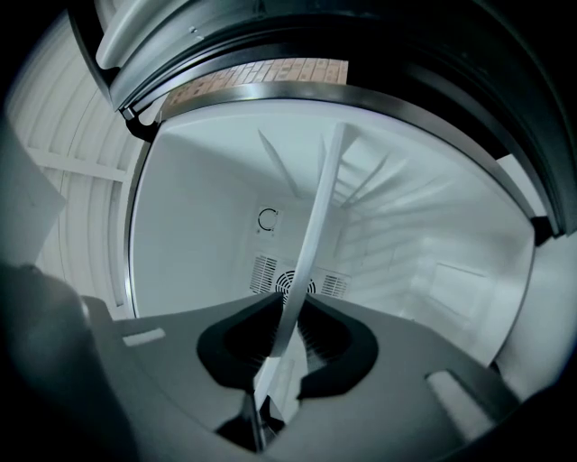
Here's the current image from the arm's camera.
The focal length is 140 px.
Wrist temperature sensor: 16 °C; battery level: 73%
Input: If I'm looking through this camera, how far away is point (321, 204) (cm)? Number only.
Output: 8.0
Input: Depth of point (275, 240) from the viewer (cm)? Number only.
Output: 26.6
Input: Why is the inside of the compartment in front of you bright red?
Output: It isn't red; the inside of the compartment is white.
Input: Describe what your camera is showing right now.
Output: A gripper with black fingertips is in front of an open, empty-looking white compartment that resembles a fridge or freezer, with a long white strip running down the middle of the view.
Input: What distance is point (296, 342) from the camera at (cm)? Number only.
Output: 24.9
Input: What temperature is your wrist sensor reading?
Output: 16 °C
Input: Along the viewing direction, how far away is the point at (320, 208) (cm)? Number only.
Output: 8.0
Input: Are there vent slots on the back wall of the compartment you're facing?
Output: Yes, there are.
